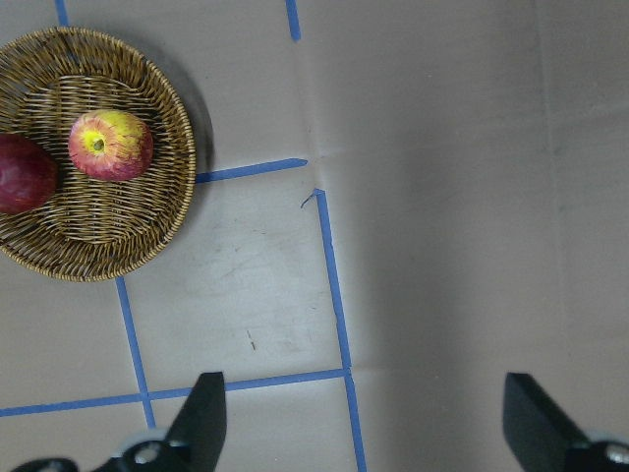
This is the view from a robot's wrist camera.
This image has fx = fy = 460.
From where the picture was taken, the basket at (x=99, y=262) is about 47.8 cm away.
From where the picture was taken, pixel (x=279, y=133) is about 47.2 cm away.
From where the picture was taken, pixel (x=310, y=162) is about 47.4 cm away.
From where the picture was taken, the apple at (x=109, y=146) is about 41.1 cm away.
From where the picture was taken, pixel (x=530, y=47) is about 44.7 cm away.
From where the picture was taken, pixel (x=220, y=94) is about 47.1 cm away.
